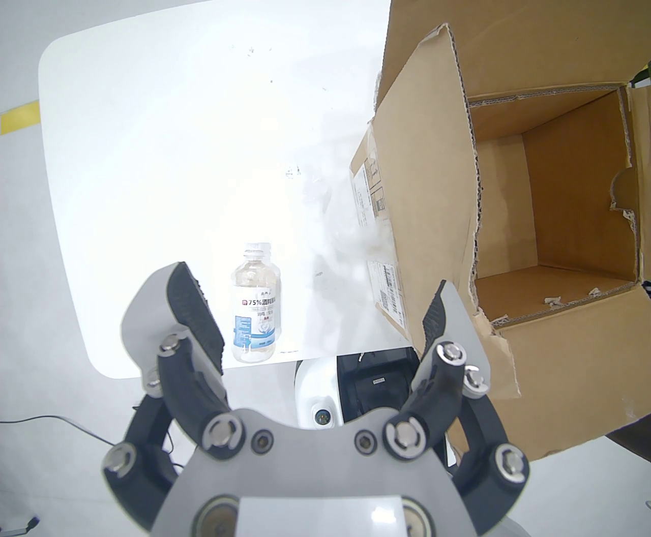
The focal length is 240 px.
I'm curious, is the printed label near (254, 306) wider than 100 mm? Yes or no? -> No.
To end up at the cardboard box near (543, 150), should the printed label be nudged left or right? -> Right.
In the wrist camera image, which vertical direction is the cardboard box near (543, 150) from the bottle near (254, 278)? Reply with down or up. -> Up.
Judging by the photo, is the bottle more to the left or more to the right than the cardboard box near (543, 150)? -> Left.
